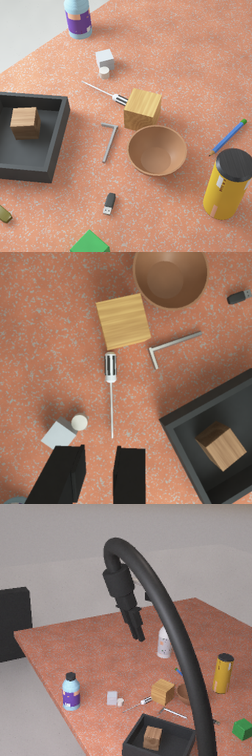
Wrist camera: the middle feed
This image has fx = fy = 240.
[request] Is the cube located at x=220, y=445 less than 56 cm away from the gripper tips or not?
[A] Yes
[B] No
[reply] A
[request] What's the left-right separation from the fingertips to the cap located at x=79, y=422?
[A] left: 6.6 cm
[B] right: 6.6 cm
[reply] A
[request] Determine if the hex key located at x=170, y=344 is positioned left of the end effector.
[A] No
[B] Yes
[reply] A
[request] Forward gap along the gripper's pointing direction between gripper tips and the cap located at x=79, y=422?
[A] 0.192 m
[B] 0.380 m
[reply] A
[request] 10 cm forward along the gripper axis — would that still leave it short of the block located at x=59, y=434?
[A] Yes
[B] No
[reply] A
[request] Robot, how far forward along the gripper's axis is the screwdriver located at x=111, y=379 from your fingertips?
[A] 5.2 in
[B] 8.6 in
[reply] B
